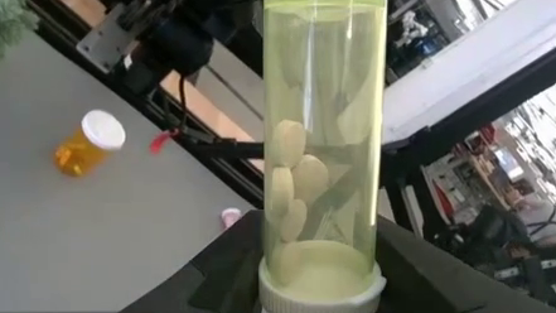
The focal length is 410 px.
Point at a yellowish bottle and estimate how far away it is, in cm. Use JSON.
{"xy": [320, 154], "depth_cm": 7.6}
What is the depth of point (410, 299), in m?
0.075
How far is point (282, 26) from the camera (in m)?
0.074
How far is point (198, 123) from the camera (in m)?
0.657
